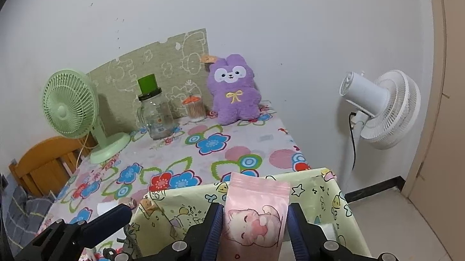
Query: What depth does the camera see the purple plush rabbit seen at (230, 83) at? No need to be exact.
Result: Approximately 51 cm.
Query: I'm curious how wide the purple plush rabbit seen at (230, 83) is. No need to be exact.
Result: I'd say 12 cm.
